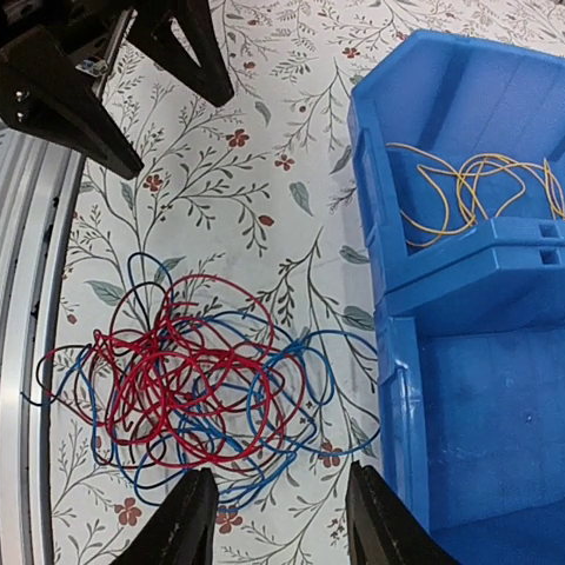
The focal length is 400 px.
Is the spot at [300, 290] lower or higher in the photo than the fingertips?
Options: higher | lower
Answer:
higher
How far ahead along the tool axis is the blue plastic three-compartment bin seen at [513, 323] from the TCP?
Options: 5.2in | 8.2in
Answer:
5.2in
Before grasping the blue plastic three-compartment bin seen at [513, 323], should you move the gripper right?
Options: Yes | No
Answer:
Yes
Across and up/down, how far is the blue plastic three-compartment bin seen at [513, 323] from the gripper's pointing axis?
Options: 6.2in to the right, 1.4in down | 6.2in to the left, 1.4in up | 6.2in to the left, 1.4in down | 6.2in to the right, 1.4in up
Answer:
6.2in to the right, 1.4in down
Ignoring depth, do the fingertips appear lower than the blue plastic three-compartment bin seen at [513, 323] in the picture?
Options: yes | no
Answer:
yes
